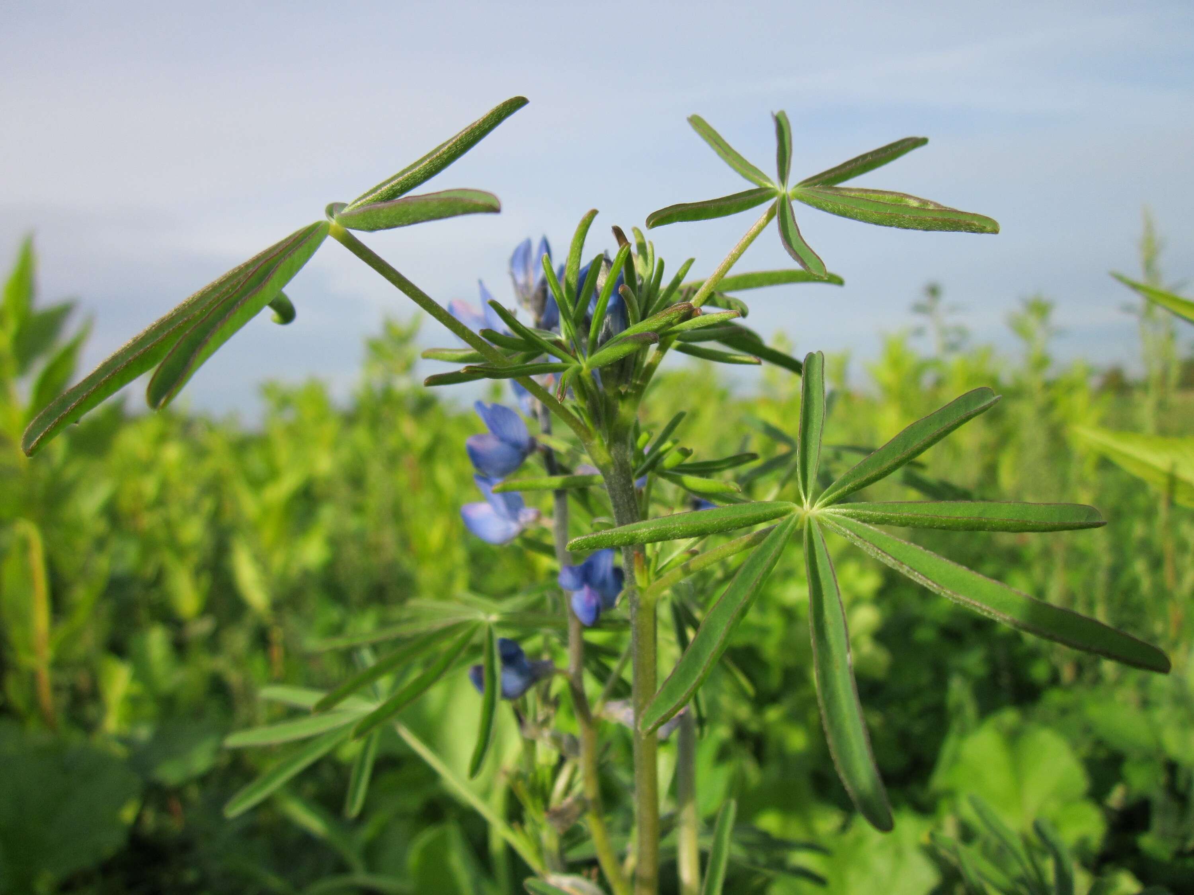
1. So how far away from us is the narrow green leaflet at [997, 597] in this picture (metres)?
0.091
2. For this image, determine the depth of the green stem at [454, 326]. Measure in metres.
0.097
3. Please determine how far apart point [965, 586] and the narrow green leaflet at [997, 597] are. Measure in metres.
0.003
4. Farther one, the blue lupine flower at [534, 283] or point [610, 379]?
blue lupine flower at [534, 283]
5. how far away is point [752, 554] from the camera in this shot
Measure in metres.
0.102
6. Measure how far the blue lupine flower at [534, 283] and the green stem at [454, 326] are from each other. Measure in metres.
0.044
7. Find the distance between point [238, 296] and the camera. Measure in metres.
0.099
